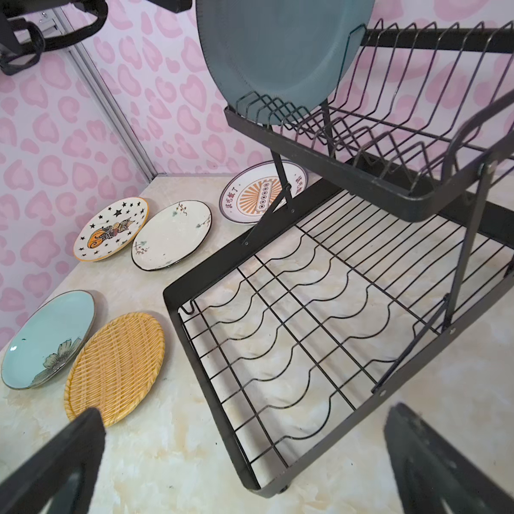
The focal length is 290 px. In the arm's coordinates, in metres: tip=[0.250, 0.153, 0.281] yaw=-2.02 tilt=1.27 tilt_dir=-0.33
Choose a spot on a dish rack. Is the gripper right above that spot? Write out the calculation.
Dish rack: pixel (224, 260)
Where the gripper would land: (337, 513)
Gap right in the image ≈ -0.107 m
Gap up in the image ≈ 0.305 m
Image right, in the arm's axes = (cos(yaw), sin(yaw)) = (cos(-2.02), sin(-2.02)) = (-0.434, -0.901)
Image up, in the arm's axes = (-sin(yaw), cos(yaw)) = (0.901, -0.434)
Move = gap right × image right + gap up × image up = -0.107 × (-0.434, -0.901) + 0.305 × (0.901, -0.434) = (0.321, -0.036) m
New position = tip + move = (0.250, 0.153) + (0.321, -0.036) = (0.571, 0.117) m
Length of the move = √(0.321² + (-0.036)²) = 0.323 m
Lined up (within 0.02 m)? 0.323 ≥ 0.02, so no
